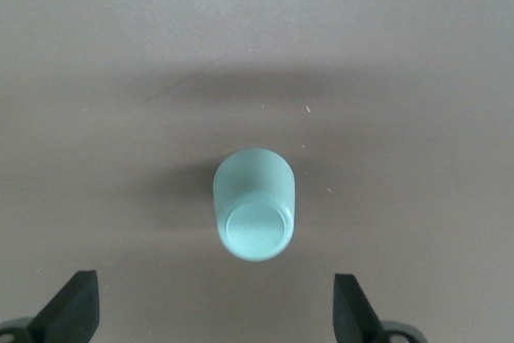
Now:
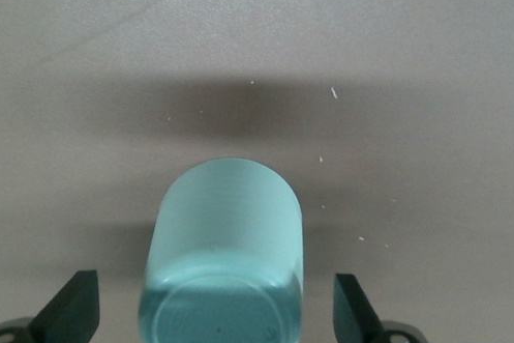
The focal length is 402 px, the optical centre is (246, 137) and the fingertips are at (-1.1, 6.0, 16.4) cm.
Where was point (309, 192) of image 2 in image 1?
[299, 165]
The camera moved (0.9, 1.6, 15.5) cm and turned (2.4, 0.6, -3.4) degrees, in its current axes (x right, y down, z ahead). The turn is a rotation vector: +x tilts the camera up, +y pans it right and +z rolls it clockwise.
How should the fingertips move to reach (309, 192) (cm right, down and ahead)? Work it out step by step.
Same point in image 1: (299, 165)
Lens distortion: small, but the point shifts too little to triangulate reliably
Depth by eye ≈ 20.8 cm
Right of the camera = (x - centre x) · depth / focal length = (309 - 246) · 20.8 / 402 = 3.3 cm
Down from the camera = (y - centre y) · depth / focal length = (192 - 137) · 20.8 / 402 = 2.8 cm
Offset = (right, down, depth) - fingertips = (3.3, 2.8, 20.8) - (-1.1, 6.0, 16.4) = (4.4, -3.2, 4.4) cm
Is that point where the fingertips would close? no
